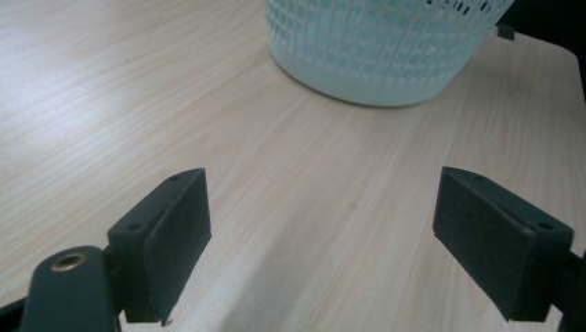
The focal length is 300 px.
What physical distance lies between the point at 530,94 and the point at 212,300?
1.148 feet

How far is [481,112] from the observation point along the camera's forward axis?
27.3 cm

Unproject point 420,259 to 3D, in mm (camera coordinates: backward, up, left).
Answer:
(-171, -53, -73)

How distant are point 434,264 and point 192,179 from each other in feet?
0.483

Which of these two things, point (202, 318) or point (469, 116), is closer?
point (202, 318)

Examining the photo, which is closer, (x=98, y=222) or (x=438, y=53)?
(x=98, y=222)

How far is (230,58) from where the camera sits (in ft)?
0.910

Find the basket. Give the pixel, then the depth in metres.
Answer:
(380,53), 0.208 metres

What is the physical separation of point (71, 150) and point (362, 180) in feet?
0.624

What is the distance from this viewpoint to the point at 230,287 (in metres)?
0.149

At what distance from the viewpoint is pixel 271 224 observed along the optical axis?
0.570 feet

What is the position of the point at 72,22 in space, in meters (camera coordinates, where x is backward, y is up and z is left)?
(-0.284, 0.137, 0.211)

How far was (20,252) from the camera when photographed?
5.76 inches

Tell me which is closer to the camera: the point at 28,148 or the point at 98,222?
the point at 98,222

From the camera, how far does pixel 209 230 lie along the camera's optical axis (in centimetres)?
9.8

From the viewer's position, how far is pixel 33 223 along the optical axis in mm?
156

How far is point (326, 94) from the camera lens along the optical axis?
0.259 m

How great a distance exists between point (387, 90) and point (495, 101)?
133mm
